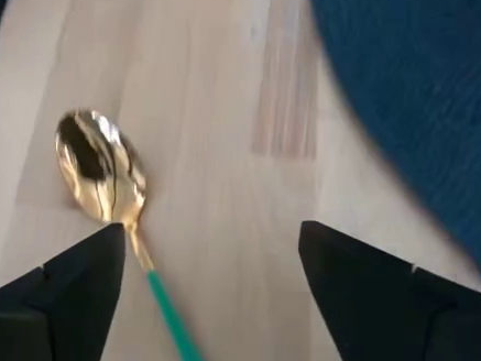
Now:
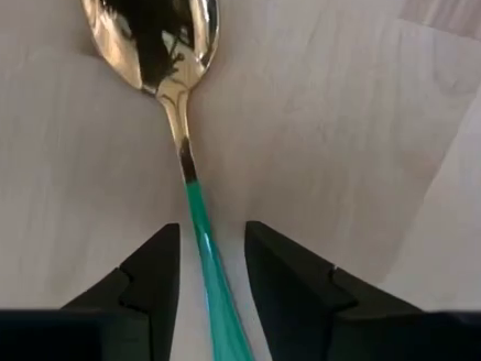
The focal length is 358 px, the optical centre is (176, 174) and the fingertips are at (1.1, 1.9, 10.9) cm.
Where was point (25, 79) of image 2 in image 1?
[36, 230]
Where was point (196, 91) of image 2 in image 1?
[141, 217]
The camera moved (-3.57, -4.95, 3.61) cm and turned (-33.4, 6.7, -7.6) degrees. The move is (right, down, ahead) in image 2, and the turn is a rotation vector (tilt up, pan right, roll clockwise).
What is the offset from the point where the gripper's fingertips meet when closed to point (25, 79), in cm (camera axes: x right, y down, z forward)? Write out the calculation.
Match in image 1: (36, 230)
Lens distortion: small
Corrected for the turn = (36, 230) rotated by (33.4, -6.7, 7.6) degrees = (-26, -19)
Disparity in y = -19 - 79 = -98 px
Pixels from centre = -19 - 174 = -193 px
Depth = (focal length · move down - pixels from centre · move ahead) / disparity = (358 · (-4.95) - (-193) · 3.61) / (-98) = (-1772.1 - (-696.73)) / (-98) = -1075.37 / (-98) = 11.0 cm
Right of the camera = (x - centre x) · depth / focal length = (25 - 176) · 11.0 / 358 = -4.6 cm
Down from the camera = (y - centre y) · depth / focal length = (79 - 174) · 11.0 / 358 = -2.9 cm
Offset = (right, down, depth) - fingertips = (-4.6, -2.9, 11.0) - (1.1, 1.9, 10.9) = (-5.7, -4.8, 0.1) cm
Between the fingers? no
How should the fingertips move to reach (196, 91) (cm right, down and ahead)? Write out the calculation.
Match in image 1: (141, 217)
Lens distortion: small
Corrected for the turn = (141, 217) rotated by (33.4, -6.7, 7.6) degrees = (100, -15)
Disparity in y = -15 - 91 = -106 px
Pixels from centre = -15 - 174 = -189 px
Depth = (focal length · move down - pixels from centre · move ahead) / disparity = (358 · (-4.95) - (-189) · 3.61) / (-106) = (-1772.1 - (-682.29)) / (-106) = -1089.81 / (-106) = 10.3 cm
Right of the camera = (x - centre x) · depth / focal length = (196 - 176) · 10.3 / 358 = 0.6 cm
Down from the camera = (y - centre y) · depth / focal length = (91 - 174) · 10.3 / 358 = -2.4 cm
Offset = (right, down, depth) - fingertips = (0.6, -2.4, 10.3) - (1.1, 1.9, 10.9) = (-0.5, -4.3, -0.6) cm
Between the fingers? no
